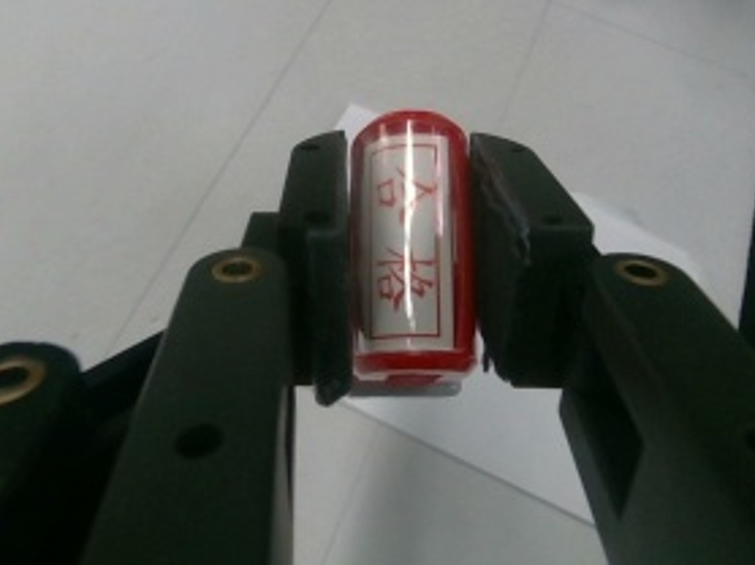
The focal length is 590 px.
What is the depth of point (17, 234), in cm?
21.1
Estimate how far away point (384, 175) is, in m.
0.106
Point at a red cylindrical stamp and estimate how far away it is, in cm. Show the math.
Position in the image: (411, 313)
Endpoints: (408, 112), (415, 383)
Span in pixels = √((415 − 408)² + (383 − 112)²) = 271 px
Actual span ≈ 4.8 cm
Distance = focal length × actual span ÷ span in pixels = 590 × 4.8 ÷ 271 = 10.5 cm
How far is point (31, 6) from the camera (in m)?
0.253
